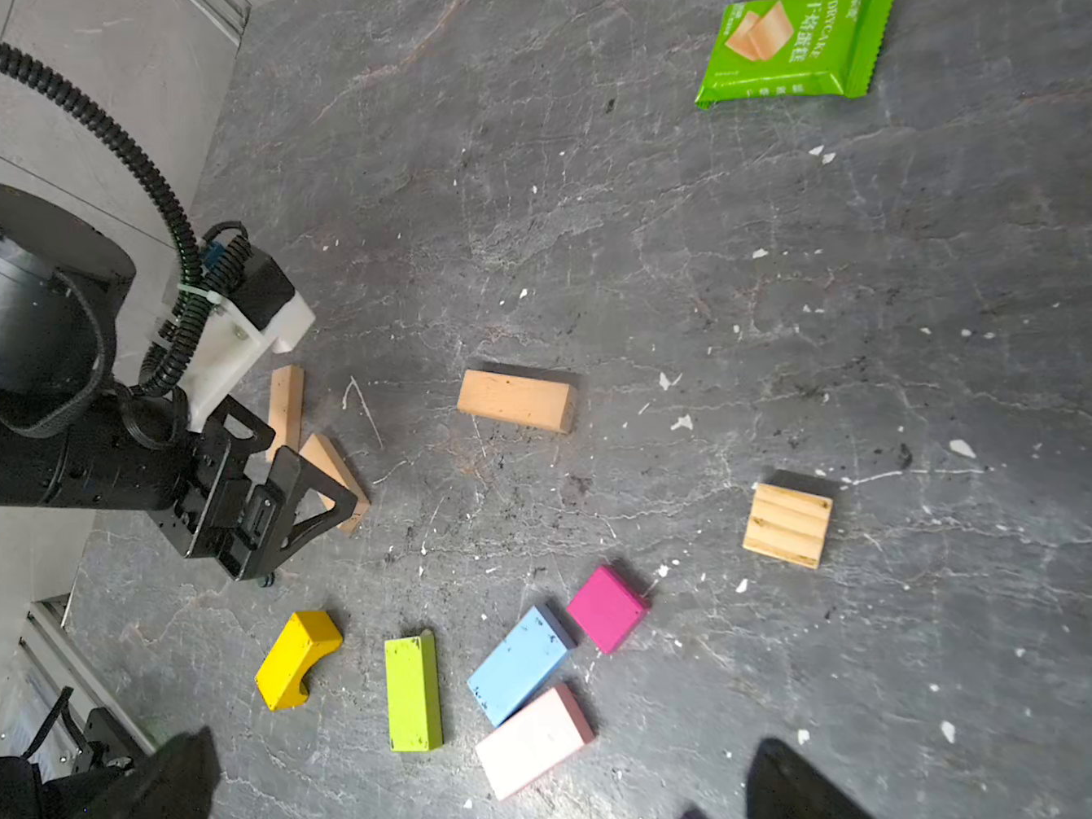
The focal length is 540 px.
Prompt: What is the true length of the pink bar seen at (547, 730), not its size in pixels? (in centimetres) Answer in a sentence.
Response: The estimated length of the pink bar seen at (547, 730) is 6.3 centimetres.

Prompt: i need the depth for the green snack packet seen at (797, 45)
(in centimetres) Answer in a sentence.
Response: From where the picture was taken, the green snack packet seen at (797, 45) is about 27.5 centimetres away.

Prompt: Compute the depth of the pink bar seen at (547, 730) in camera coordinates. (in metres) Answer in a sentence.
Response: The distance from the camera to the pink bar seen at (547, 730) is 0.279 metres.

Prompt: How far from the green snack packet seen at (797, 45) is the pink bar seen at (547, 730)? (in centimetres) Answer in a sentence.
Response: The distance from the pink bar seen at (547, 730) to the green snack packet seen at (797, 45) is 35.0 centimetres.

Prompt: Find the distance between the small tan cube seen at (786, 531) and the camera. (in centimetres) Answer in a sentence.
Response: Looking through the camera, the small tan cube seen at (786, 531) is about 24.0 centimetres away.

